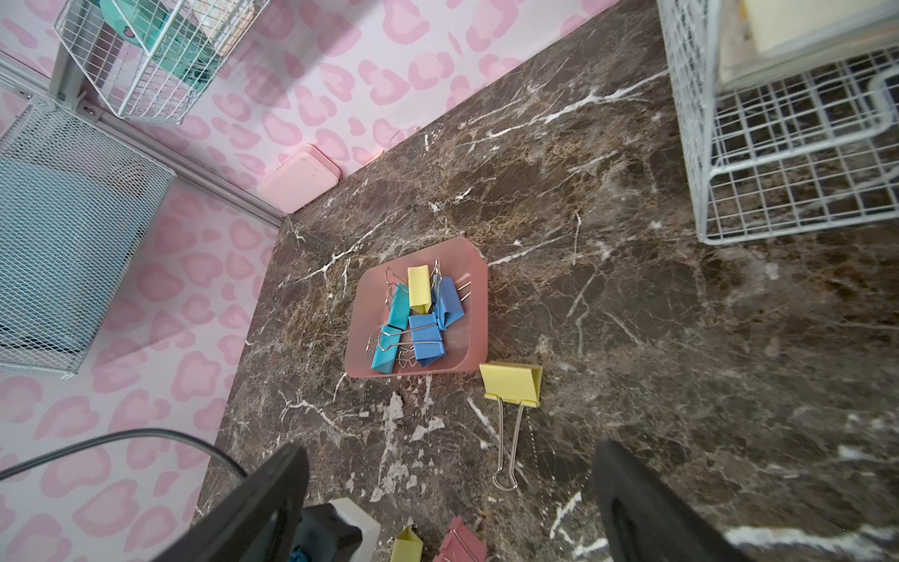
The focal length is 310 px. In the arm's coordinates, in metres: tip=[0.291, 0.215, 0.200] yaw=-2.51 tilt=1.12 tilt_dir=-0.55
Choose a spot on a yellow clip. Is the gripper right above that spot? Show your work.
Yellow clip: pixel (511, 384)
Spot straight below the gripper: (607, 471)
Offset right in the image ≈ -0.060 m
Offset up in the image ≈ 0.061 m
Image right, in the arm's axes = (cos(yaw), sin(yaw)) = (cos(-2.51), sin(-2.51)) = (-0.807, -0.590)
Image up, in the arm's axes = (-sin(yaw), cos(yaw)) = (0.590, -0.807)
Move = offset right * image right + offset up * image up = -0.060 * (-0.807, -0.590) + 0.061 * (0.590, -0.807) = (0.084, -0.014) m
New position = tip + move = (0.291, 0.215) + (0.084, -0.014) = (0.375, 0.201) m
Length of the move = sqrt(0.084^2 + (-0.014)^2) = 0.085 m
Lined up (within 0.02 m)? 0.085 >= 0.02, so no
